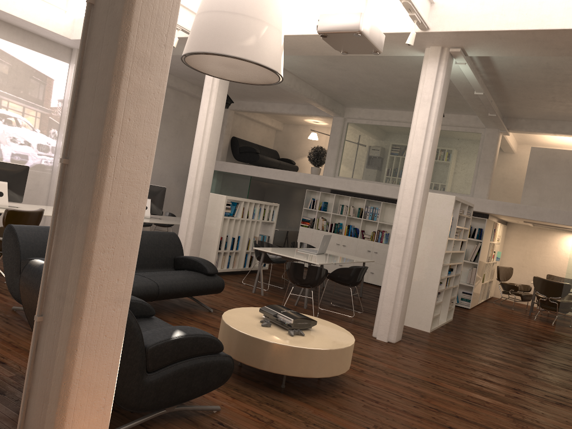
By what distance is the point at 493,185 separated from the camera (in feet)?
56.8

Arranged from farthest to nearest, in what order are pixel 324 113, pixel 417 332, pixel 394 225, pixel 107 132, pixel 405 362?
pixel 324 113 → pixel 417 332 → pixel 394 225 → pixel 405 362 → pixel 107 132

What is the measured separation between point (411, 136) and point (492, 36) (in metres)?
1.93

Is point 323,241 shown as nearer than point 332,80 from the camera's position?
Yes

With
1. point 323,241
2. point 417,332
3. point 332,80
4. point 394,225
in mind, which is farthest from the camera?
point 332,80

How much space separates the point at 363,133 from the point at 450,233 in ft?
21.3

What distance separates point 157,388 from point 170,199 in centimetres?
1368

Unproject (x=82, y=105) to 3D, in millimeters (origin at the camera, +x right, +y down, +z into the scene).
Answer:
(-1192, -636, 2900)

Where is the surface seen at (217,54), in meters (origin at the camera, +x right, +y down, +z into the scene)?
(-0.82, -1.93, 5.97)

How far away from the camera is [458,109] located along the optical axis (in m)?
13.6

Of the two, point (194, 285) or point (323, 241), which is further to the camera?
point (323, 241)

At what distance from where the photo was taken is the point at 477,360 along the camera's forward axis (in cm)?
823

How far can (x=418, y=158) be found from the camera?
8238 mm

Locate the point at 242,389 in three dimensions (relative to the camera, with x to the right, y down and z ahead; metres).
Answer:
(-0.47, 1.86, 5.27)

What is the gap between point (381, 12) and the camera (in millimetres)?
8013

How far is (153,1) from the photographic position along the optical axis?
289cm

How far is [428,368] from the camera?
285 inches

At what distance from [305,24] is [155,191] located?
20.5 ft

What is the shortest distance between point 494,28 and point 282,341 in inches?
211

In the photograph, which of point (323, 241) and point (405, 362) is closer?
point (405, 362)

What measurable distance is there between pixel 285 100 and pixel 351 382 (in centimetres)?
1221

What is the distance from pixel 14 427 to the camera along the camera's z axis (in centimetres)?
377

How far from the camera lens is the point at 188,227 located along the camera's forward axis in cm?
1075
